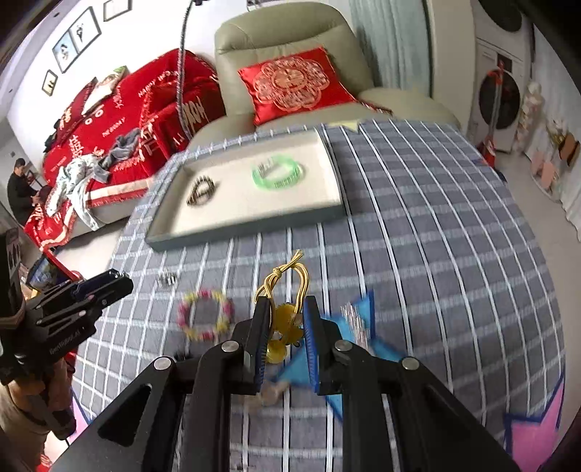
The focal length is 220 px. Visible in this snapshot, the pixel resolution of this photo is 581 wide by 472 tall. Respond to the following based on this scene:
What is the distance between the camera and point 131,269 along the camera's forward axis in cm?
31.8

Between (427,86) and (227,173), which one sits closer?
(227,173)

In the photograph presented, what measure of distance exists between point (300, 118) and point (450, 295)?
74.2 cm

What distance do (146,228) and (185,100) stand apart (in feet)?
3.13

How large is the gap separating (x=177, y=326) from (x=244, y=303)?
0.09 meters

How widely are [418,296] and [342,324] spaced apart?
0.09 m

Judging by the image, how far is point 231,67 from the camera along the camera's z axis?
82.4 cm

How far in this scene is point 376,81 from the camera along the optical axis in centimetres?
89.4

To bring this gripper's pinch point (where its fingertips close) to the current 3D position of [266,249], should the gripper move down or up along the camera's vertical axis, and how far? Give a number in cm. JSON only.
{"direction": "up", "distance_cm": 3.4}

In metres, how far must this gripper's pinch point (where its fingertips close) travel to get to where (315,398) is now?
0.11

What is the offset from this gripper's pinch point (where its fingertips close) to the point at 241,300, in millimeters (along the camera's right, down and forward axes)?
(-49, 22, 113)

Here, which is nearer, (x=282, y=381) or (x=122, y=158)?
(x=282, y=381)

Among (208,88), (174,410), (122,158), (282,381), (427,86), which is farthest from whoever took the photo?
(208,88)

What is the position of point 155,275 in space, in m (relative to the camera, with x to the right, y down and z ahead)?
(-0.195, 0.041, 0.295)

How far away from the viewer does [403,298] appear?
20.0 cm

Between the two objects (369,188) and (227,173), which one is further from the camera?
(227,173)

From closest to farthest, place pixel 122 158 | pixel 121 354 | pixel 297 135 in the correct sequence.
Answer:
pixel 121 354 < pixel 297 135 < pixel 122 158

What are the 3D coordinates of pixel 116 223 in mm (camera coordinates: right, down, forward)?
(-1416, -210, 1492)

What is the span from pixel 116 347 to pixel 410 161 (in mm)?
557

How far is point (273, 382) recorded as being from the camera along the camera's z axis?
183 millimetres

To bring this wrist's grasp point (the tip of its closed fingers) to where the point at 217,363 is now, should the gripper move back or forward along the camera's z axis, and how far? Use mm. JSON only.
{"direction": "back", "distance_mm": 63}

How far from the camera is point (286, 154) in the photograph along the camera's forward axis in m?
0.39

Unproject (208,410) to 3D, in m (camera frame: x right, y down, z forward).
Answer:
(-0.021, 0.044, 0.046)

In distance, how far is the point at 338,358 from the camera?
73 millimetres

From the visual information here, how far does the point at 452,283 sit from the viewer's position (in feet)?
0.63

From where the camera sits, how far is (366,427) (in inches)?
1.59

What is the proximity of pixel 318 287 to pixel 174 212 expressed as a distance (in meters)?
0.29
